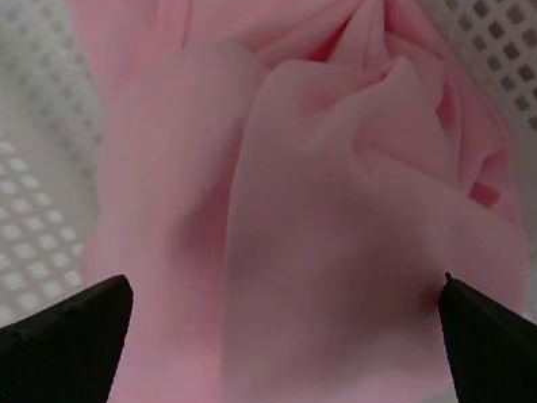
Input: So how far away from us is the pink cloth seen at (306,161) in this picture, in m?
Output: 0.15 metres
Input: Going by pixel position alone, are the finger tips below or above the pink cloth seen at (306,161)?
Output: below
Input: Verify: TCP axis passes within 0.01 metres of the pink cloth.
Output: no
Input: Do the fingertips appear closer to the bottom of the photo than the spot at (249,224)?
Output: yes
